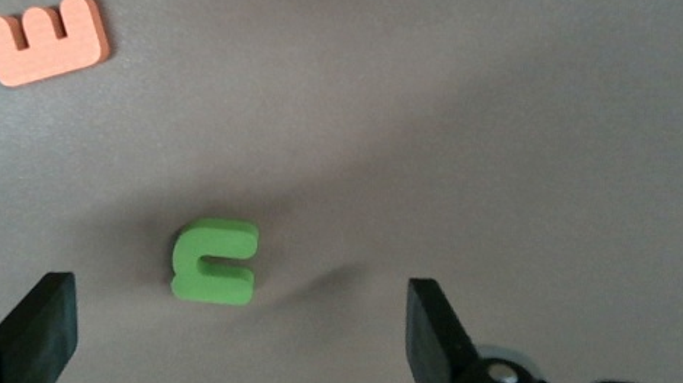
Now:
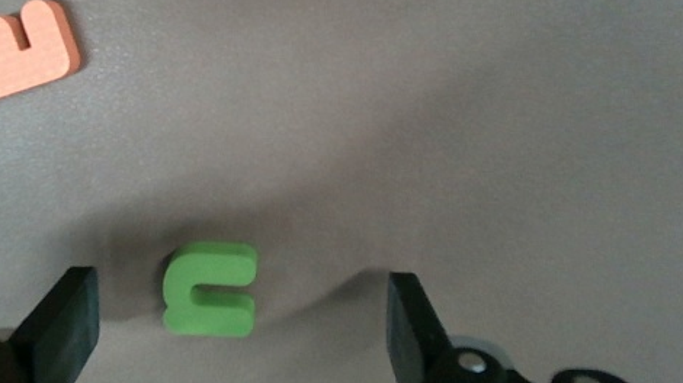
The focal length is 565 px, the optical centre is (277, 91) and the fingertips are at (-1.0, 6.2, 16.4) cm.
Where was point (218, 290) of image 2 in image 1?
[222, 262]
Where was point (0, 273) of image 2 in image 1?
[27, 239]
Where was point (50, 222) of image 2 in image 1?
[73, 195]
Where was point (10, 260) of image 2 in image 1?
[36, 227]
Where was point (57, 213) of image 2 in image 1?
[80, 187]
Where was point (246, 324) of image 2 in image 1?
[245, 293]
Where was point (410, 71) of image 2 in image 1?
[403, 74]
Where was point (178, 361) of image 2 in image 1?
[182, 325]
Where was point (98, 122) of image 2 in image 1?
[121, 107]
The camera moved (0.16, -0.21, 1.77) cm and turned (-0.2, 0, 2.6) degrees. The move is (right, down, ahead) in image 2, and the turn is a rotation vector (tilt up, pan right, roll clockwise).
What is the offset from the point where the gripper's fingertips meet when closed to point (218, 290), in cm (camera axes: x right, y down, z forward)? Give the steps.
Same point in image 1: (222, 262)
Lens distortion: small
Without the rotation = (222, 262) rotated by (0.2, 0, -2.6) degrees = (230, 262)
Shift in y = 262 - 290 = -28 px
Pixels from centre = 262 - 91 = 171 px
Depth = (focal length * move down - pixels from centre * move ahead) / shift = (565 * (-0.21) - 171 * 1.77) / (-28) = (-118.65 - 302.67) / (-28) = -421.32 / (-28) = 15.0 cm
Right of the camera = (x - centre x) * depth / focal length = (218 - 277) * 15.0 / 565 = -1.6 cm
Down from the camera = (y - centre y) * depth / focal length = (290 - 91) * 15.0 / 565 = 5.3 cm
Offset = (right, down, depth) - fingertips = (-1.6, 5.3, 15.0) - (-1.0, 6.2, 16.4) = (-0.6, -0.9, -1.4) cm
Would the fingertips close on that exact spot? maybe
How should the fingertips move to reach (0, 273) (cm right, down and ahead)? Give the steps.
Same point in image 1: (27, 239)
Lens distortion: small
Without the rotation = (27, 239) rotated by (0.2, 0, -2.6) degrees = (34, 248)
Shift in x = 34 - 0 = 34 px
Pixels from centre = 34 - 277 = -243 px
Depth = (focal length * move right - pixels from centre * move ahead) / shift = (565 * 0.16 - (-243) * 1.77) / 34 = (90.4 - (-430.11)) / 34 = 520.51 / 34 = 15.3 cm
Right of the camera = (x - centre x) * depth / focal length = (0 - 277) * 15.3 / 565 = -7.5 cm
Down from the camera = (y - centre y) * depth / focal length = (273 - 91) * 15.3 / 565 = 4.9 cm
Offset = (right, down, depth) - fingertips = (-7.5, 4.9, 15.3) - (-1.0, 6.2, 16.4) = (-6.5, -1.3, -1.1) cm
Would the fingertips close on that exact spot? no
